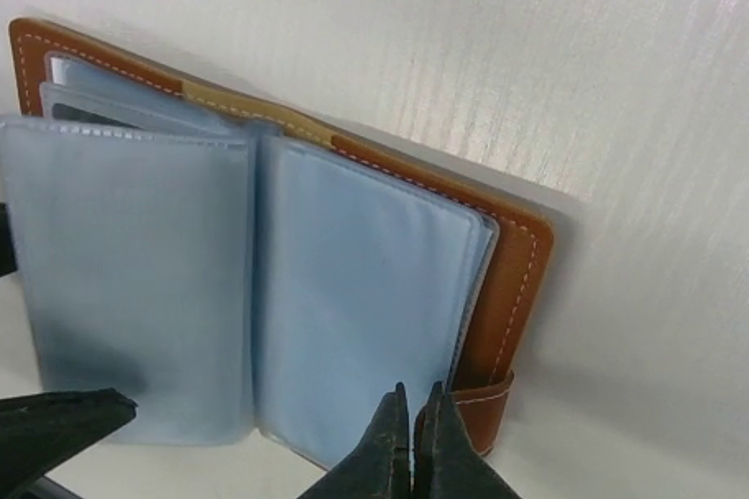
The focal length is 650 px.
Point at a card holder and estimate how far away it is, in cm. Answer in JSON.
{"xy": [128, 220], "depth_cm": 15.1}
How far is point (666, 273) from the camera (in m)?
0.14
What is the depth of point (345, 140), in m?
0.15
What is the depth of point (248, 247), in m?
0.16
